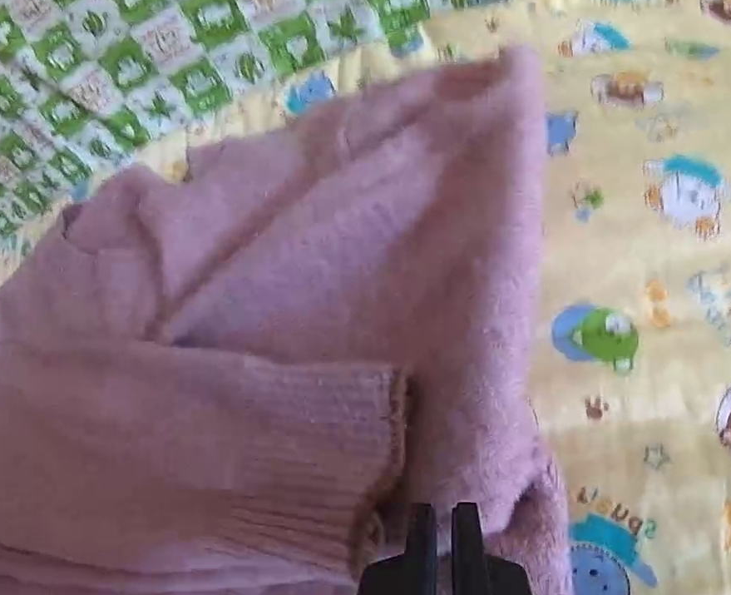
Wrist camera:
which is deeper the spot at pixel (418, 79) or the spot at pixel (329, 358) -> The spot at pixel (418, 79).
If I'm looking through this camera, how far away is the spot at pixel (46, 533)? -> About 0.211 meters.
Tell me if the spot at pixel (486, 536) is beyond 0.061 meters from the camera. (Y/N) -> Y.
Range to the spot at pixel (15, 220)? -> About 0.449 meters.
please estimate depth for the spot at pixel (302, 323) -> About 0.194 meters.
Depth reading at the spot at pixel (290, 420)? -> About 0.167 meters.
